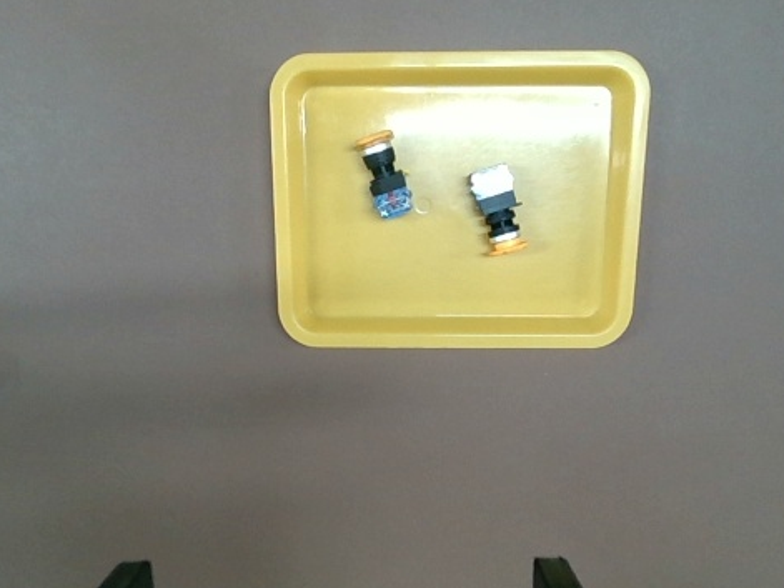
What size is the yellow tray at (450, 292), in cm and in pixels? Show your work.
Actual size: about 33.2 cm
Opposite edges: (273, 199), (641, 199)
Size in the image = 641 - 273 = 368 px
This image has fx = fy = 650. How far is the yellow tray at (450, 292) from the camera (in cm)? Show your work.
Depth = focal length * actual size / size in the image = 650 * 33.2 / 368 = 58.6 cm
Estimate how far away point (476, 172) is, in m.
0.600
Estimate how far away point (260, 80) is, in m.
0.592
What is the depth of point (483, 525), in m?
0.684
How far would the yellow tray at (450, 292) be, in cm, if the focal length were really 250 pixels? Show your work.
Depth = focal length * actual size / size in the image = 250 * 33.2 / 368 = 22.6 cm
